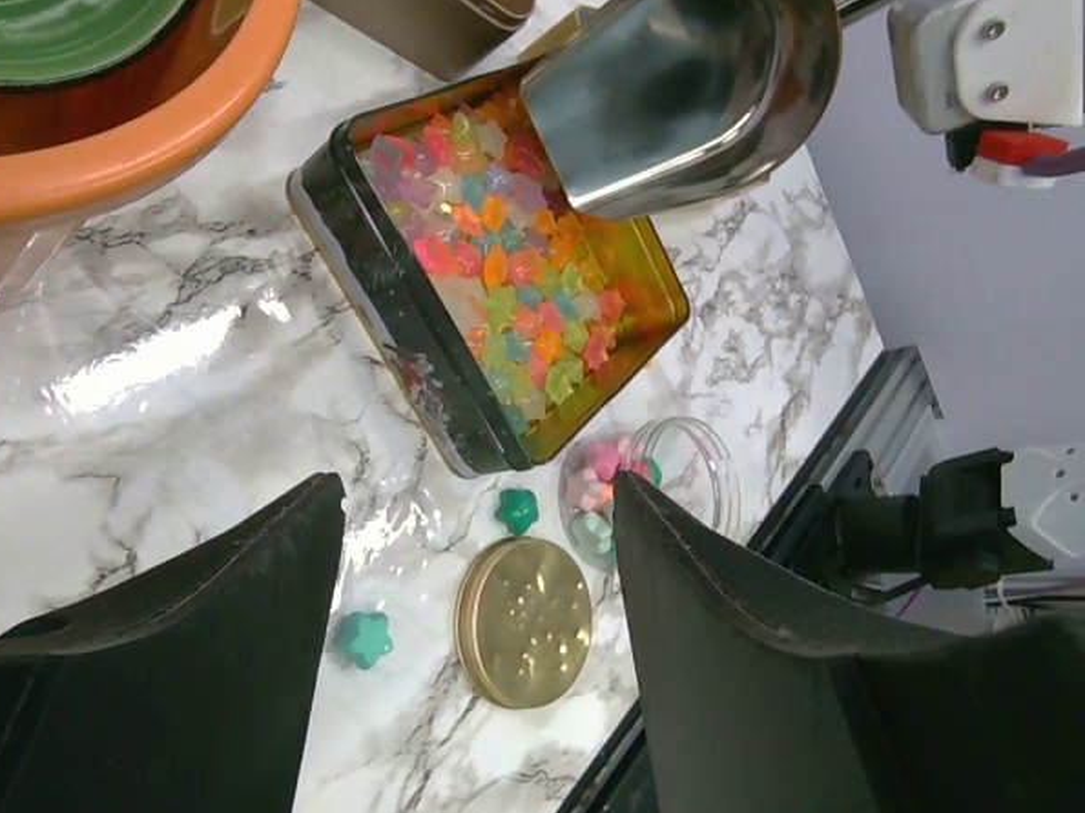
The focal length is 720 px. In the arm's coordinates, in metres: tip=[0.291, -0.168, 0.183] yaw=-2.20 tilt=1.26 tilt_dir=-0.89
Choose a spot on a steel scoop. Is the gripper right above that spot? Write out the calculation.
Steel scoop: at (684, 72)
Where the gripper would land: (209, 545)
Gap right in the picture ≈ 0.172 m
Gap up in the picture ≈ 0.241 m
Picture right, in the arm's axes = (cos(yaw), sin(yaw)) = (cos(-2.20), sin(-2.20)) = (-0.589, -0.808)
Picture up, in the arm's axes = (-sin(yaw), cos(yaw)) = (0.808, -0.589)
Move = gap right × picture right + gap up × picture up = 0.172 × (-0.589, -0.808) + 0.241 × (0.808, -0.589) = (0.093, -0.281) m
Target = tip + move = (0.291, -0.168) + (0.093, -0.281) = (0.384, -0.449) m
Distance to move = √(0.093² + (-0.281)²) = 0.296 m
Lined up (within 0.02 m)? 0.296 ≥ 0.02, so no
